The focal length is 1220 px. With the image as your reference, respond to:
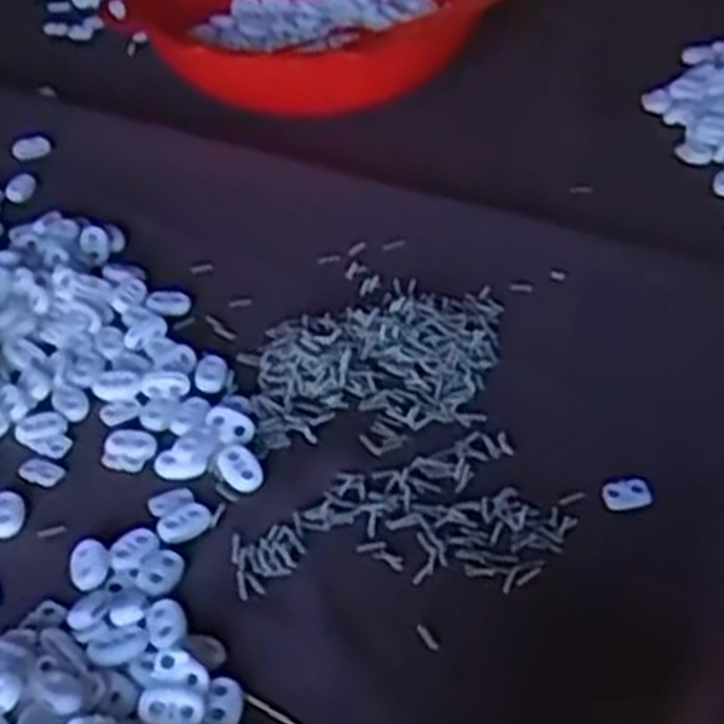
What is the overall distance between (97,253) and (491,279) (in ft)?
0.676

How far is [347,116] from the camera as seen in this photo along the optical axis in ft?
2.413

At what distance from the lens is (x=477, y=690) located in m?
0.419

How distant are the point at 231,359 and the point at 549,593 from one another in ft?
0.661

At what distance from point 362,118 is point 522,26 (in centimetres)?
11.9

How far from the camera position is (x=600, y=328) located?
0.573m

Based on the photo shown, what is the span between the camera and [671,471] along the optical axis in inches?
20.16

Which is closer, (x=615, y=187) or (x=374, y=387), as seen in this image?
(x=374, y=387)

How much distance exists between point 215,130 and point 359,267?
0.176m

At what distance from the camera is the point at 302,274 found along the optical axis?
62.8 cm

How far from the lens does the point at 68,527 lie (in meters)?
0.493

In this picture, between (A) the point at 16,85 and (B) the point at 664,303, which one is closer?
(B) the point at 664,303

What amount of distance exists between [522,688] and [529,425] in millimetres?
138

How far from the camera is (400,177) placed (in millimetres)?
706

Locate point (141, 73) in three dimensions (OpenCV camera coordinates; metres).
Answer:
(-0.148, -0.193, 0.827)

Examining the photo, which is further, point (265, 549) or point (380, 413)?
point (380, 413)

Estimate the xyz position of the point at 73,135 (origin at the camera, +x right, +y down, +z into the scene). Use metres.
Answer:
(-0.177, -0.138, 0.754)

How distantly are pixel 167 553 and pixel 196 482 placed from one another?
0.046 meters

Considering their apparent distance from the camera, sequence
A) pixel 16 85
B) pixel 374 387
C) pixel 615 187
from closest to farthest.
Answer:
pixel 374 387, pixel 615 187, pixel 16 85

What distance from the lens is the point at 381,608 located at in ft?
1.491

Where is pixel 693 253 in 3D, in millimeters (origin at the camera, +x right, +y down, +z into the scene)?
(170, -55, 630)

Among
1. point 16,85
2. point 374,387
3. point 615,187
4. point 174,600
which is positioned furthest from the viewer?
point 16,85

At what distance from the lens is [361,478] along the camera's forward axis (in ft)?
1.665
